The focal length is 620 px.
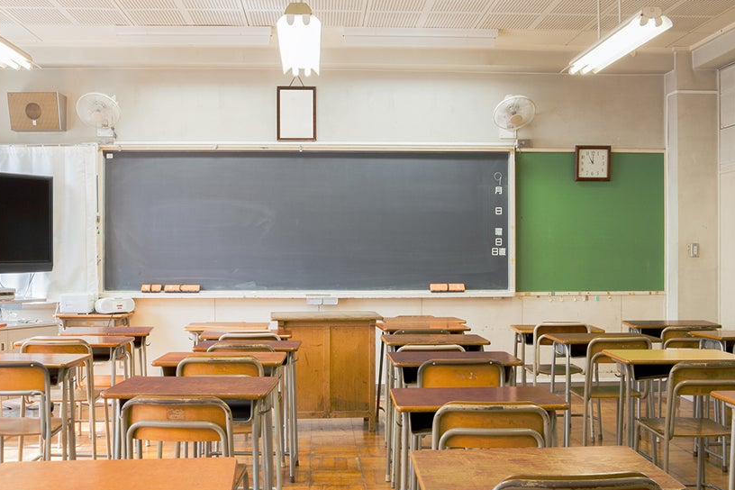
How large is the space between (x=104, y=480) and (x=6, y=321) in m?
4.86

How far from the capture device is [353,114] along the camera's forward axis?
20.2 feet

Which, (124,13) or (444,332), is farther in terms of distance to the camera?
(124,13)

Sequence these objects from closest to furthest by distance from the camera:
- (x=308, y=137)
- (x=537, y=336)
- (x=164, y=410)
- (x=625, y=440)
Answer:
(x=164, y=410) < (x=625, y=440) < (x=537, y=336) < (x=308, y=137)

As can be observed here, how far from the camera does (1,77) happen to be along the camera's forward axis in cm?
606

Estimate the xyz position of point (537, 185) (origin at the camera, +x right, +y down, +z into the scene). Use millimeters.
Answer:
(1702, -601, 6281)

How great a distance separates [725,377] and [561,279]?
10.6ft

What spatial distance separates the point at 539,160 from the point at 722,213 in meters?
1.81

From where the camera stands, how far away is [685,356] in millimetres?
3423

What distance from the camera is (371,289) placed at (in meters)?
6.15

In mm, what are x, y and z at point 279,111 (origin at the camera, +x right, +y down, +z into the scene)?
(-856, -1303, 6057)

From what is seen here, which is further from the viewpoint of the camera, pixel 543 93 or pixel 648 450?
pixel 543 93

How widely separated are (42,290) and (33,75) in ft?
6.94

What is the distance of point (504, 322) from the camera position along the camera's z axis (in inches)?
246

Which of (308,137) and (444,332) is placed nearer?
(444,332)

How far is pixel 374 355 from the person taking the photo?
4.72 m

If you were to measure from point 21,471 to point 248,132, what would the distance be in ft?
15.7

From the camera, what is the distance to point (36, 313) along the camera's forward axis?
5.99 metres

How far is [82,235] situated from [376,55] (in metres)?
3.33

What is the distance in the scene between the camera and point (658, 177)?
6.37 meters

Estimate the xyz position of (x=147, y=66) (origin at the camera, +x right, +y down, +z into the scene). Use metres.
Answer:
(-2.14, -1.74, 6.02)

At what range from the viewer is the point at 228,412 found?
6.87 ft

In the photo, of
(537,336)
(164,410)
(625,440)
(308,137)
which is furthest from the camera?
(308,137)
